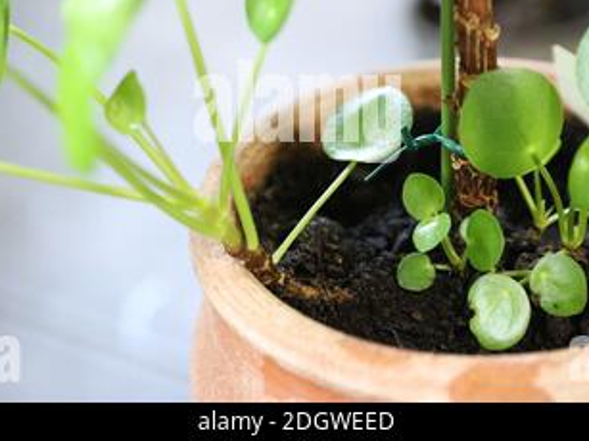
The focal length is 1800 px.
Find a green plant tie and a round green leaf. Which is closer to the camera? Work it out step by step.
Green plant tie: at (417, 146), depth: about 59.2 cm
Round green leaf: at (100, 29), depth: about 41.6 cm
Depths: 41.6 < 59.2
Closer: round green leaf
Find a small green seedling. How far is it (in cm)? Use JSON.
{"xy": [484, 259], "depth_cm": 56.5}
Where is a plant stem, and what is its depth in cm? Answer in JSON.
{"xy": [204, 81], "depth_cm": 52.1}
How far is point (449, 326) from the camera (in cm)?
58.2
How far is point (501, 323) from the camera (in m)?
0.548
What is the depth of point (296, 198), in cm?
64.2
